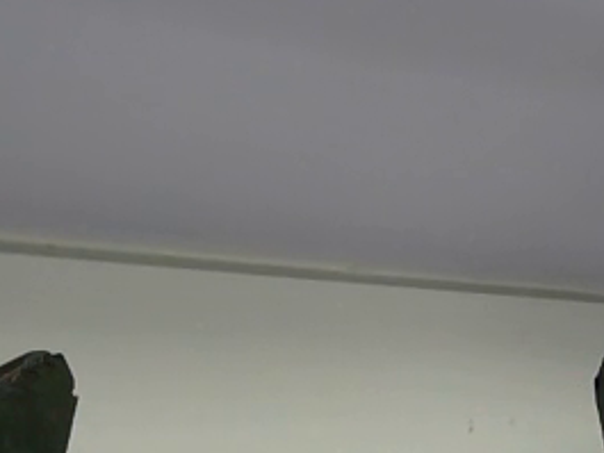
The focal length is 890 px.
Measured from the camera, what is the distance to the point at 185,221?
0.840m

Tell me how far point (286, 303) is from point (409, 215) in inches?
6.67

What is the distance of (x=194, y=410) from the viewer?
653 mm

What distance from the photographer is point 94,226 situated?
32.45 inches

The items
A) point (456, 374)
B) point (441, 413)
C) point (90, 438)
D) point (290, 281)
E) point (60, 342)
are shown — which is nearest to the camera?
point (90, 438)

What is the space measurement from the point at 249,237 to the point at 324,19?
0.225m

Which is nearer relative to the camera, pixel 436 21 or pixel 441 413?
pixel 441 413

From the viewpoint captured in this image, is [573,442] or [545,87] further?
[545,87]

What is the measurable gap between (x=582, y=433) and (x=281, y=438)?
276 millimetres

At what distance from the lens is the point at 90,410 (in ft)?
2.056

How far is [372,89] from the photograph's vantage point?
2.634 feet

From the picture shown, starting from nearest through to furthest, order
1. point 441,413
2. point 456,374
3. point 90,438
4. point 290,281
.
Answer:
point 90,438
point 441,413
point 456,374
point 290,281

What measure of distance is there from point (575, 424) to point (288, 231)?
12.70 inches

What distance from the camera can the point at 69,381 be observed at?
0.156 meters

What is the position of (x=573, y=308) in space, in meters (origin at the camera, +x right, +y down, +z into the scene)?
(0.289, 0.087, 0.928)

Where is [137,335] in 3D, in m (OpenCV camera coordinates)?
(-0.128, 0.087, 0.710)

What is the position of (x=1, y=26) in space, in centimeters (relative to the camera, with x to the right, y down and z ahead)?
(-23.0, -15.3, 70.9)

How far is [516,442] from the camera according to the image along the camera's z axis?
0.714 meters

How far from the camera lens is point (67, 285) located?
2.439 ft

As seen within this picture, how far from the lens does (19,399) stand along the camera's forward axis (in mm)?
132

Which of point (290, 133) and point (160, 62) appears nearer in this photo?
point (160, 62)

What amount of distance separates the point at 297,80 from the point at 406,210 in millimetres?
184

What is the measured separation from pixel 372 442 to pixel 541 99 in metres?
0.376
